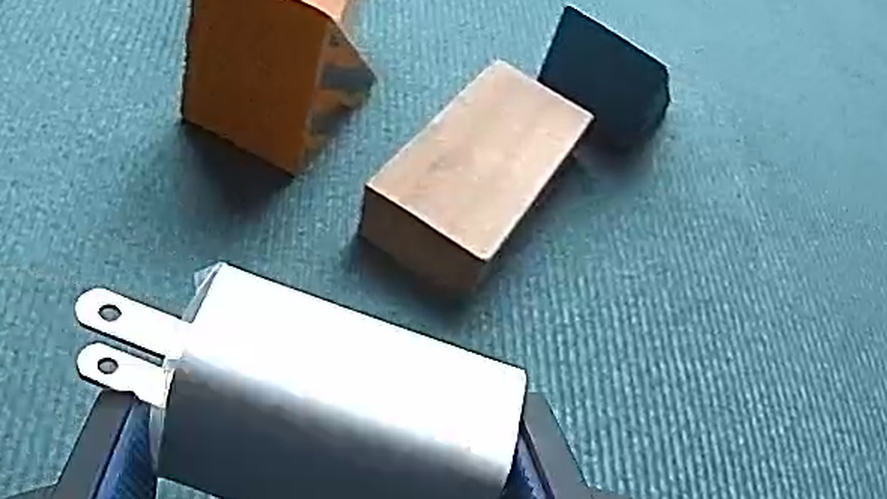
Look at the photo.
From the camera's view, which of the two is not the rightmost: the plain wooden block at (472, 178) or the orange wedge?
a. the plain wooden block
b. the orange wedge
b.
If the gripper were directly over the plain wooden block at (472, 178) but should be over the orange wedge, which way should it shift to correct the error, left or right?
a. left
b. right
a.
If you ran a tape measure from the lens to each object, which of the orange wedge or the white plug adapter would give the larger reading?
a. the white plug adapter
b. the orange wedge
b.
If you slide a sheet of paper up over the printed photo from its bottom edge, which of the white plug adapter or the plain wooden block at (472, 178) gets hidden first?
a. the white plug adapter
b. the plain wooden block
a.
